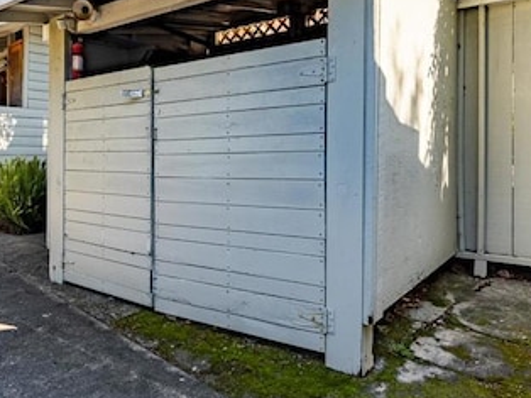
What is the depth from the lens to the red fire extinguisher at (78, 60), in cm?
398.9
